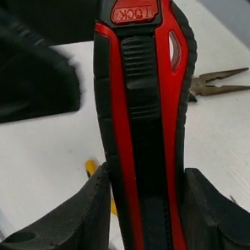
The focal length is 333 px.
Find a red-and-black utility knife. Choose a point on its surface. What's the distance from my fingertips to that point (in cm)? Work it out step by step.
Where the fingertips would meet: at (147, 176), depth ≈ 14.9 cm
Red-and-black utility knife: at (143, 131), depth ≈ 12.7 cm
Ahead = object depth - fingertip depth = 12.7 - 14.9 = -2.2 cm
Right of the fingertips ≈ -0.1 cm
Down from the fingertips ≈ -2.0 cm
Total distance = sqrt(ahead^2 + right^2 + down^2) = sqrt((-2.2)^2 + (-0.1)^2 + (-2.0)^2) = 3.0 cm
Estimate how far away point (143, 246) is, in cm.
14.5
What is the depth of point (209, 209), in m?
0.094
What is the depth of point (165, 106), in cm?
12.6
